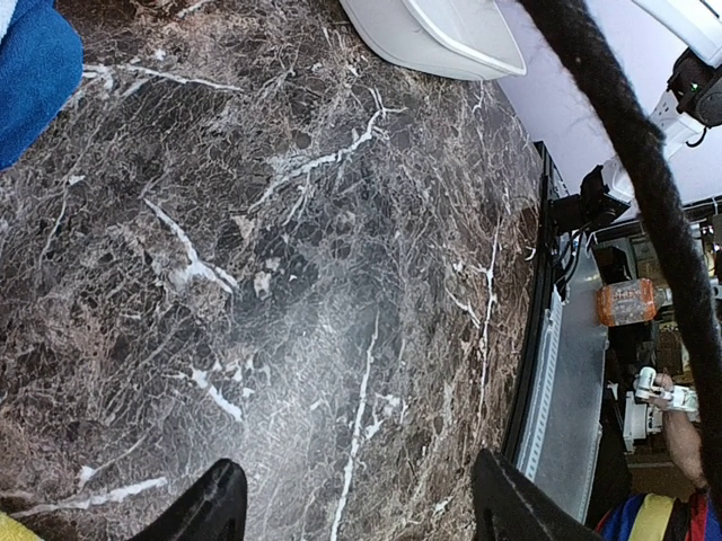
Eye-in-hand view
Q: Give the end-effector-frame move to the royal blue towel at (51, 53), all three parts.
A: 144 millimeters to the left, 131 millimeters up, 91 millimeters forward.
